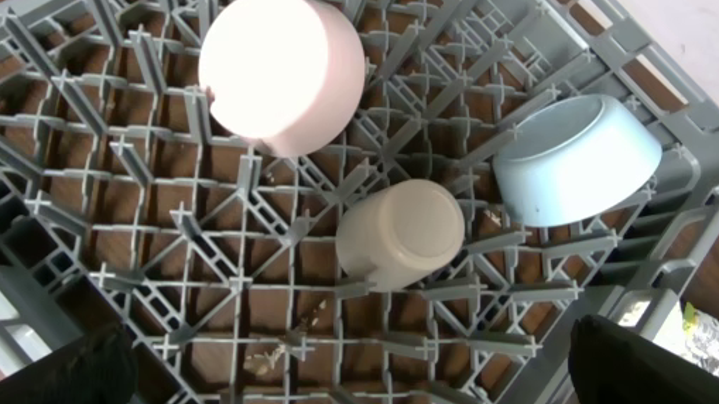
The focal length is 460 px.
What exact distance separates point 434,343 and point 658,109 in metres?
0.286

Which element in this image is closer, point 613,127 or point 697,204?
point 613,127

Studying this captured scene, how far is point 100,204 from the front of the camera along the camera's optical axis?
1.095 ft

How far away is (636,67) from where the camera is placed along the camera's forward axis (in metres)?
0.409

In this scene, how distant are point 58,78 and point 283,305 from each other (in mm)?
230

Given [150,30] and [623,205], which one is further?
[623,205]

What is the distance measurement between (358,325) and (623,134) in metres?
0.232

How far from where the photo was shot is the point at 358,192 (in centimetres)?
37.1

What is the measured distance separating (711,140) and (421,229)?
0.959 feet

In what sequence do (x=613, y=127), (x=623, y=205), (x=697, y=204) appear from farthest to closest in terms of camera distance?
(x=623, y=205)
(x=697, y=204)
(x=613, y=127)

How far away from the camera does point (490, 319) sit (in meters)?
0.380

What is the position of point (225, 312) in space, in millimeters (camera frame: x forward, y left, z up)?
(336, 98, -81)

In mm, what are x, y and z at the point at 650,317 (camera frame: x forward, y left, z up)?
(324, -201, -79)

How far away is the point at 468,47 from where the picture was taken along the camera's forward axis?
0.443 metres

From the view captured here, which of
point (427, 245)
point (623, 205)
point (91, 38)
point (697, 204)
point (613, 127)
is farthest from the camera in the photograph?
point (623, 205)

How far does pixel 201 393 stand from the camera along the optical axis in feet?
1.046

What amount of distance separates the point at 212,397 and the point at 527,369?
0.241 metres

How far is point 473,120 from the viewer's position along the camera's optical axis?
0.422 m

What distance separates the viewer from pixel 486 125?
1.404 feet

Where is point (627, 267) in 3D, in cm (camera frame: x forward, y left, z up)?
(39.0, -22.4, -5.5)

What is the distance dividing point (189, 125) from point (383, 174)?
157mm

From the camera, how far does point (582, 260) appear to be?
1.374 ft

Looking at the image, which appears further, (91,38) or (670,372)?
(91,38)
